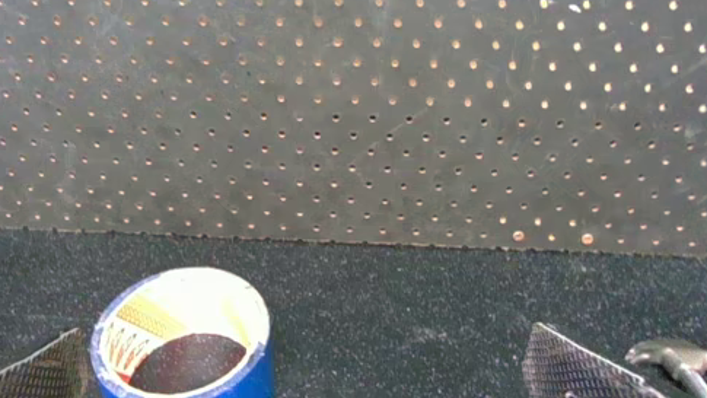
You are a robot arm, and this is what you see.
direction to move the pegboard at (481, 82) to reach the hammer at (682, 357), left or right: right
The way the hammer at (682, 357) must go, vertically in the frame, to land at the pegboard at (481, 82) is up.
